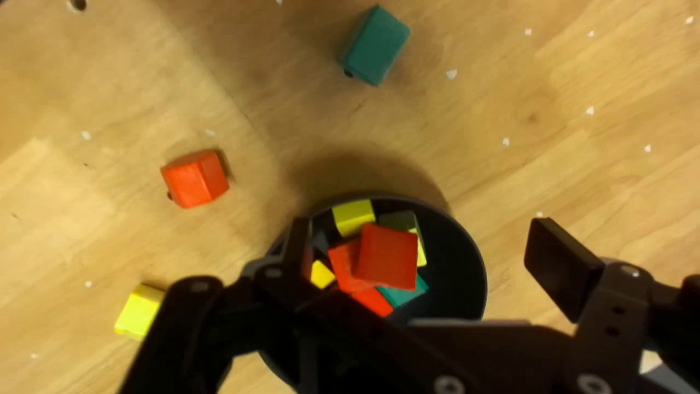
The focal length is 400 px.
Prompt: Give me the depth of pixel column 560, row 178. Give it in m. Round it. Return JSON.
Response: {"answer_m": 0.34}

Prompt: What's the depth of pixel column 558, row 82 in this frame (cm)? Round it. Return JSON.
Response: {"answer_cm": 31}

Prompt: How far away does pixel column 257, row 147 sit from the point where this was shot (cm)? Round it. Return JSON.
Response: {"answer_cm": 30}

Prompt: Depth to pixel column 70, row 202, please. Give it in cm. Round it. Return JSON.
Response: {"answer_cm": 29}

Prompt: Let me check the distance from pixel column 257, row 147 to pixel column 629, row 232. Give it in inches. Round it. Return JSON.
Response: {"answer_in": 13}

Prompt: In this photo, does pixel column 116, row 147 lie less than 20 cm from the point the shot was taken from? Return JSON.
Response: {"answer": false}

